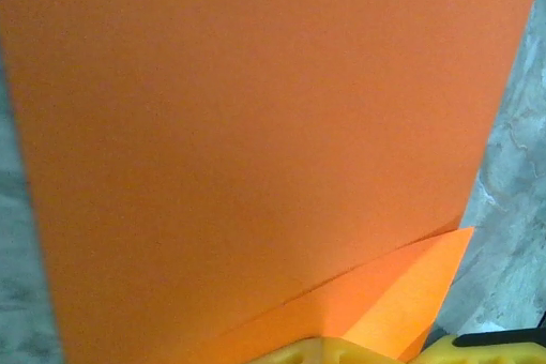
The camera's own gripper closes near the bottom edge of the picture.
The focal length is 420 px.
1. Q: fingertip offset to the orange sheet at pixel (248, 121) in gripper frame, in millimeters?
left by 9 mm; up by 57 mm; back by 14 mm
